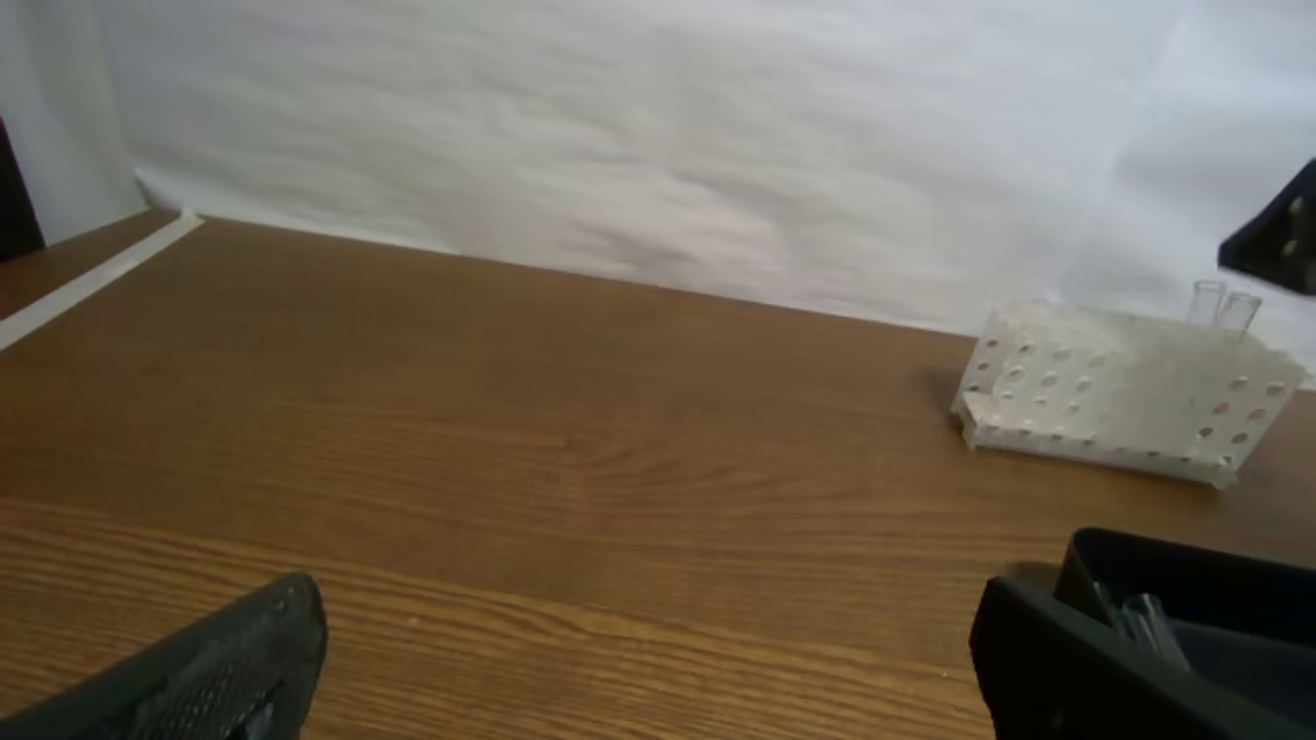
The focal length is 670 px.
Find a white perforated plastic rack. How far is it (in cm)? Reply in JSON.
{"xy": [1094, 387], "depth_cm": 43.1}
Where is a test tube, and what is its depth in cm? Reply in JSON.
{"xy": [1208, 288], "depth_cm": 56.8}
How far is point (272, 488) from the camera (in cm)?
35.0
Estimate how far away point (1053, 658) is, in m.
0.076
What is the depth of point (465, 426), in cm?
41.5
